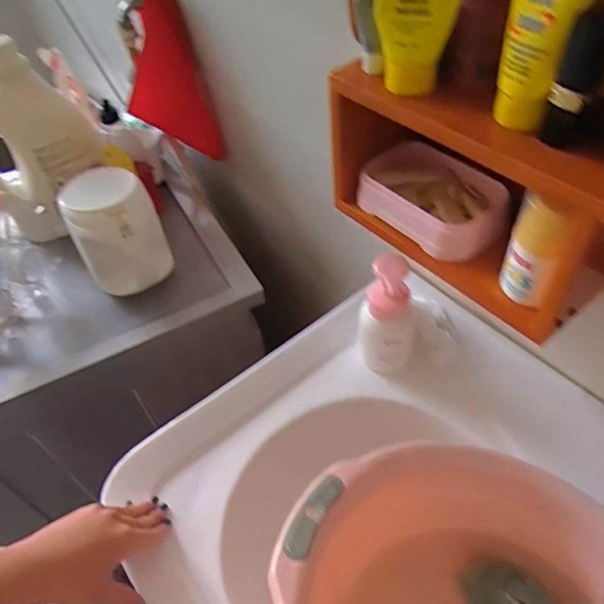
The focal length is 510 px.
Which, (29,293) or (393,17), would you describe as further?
(29,293)

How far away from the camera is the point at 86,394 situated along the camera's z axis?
0.734m

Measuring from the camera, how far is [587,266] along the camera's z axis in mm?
427

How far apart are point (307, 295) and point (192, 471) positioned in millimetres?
584

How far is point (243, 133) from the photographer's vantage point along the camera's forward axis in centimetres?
111.0

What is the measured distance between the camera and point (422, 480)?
0.534m

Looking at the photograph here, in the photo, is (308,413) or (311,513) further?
(308,413)

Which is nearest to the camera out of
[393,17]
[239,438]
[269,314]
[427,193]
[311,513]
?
[393,17]

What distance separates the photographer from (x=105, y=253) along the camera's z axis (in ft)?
2.375

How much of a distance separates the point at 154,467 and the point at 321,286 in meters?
0.600

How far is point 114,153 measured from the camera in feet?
2.854

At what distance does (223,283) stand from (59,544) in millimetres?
473

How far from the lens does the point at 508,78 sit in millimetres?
335

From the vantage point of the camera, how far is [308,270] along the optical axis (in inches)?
42.81

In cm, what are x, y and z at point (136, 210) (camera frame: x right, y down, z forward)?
(-21.9, -12.1, 67.3)

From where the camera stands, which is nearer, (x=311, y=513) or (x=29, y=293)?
(x=311, y=513)

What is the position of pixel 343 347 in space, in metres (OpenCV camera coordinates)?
(0.053, 0.058, 0.646)

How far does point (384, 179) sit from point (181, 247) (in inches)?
21.00

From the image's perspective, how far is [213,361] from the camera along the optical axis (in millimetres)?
818

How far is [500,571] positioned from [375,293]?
30.5 cm

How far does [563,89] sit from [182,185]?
32.67 inches

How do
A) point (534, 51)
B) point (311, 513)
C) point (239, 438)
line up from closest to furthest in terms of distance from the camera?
point (534, 51) < point (311, 513) < point (239, 438)

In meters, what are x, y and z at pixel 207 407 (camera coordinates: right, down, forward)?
(-0.114, 0.127, 0.612)
